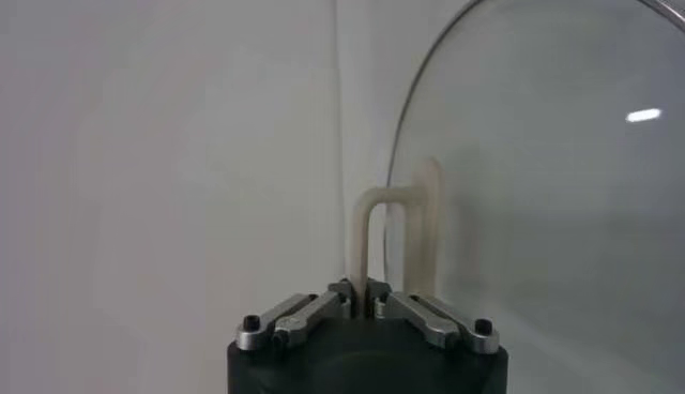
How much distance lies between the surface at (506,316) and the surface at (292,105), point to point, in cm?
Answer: 41.7 centimetres.
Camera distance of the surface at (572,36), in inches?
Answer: 6.2 inches.
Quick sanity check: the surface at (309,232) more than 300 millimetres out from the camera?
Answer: Yes.
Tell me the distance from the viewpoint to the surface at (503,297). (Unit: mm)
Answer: 211 millimetres.
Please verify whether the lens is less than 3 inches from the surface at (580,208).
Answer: No.
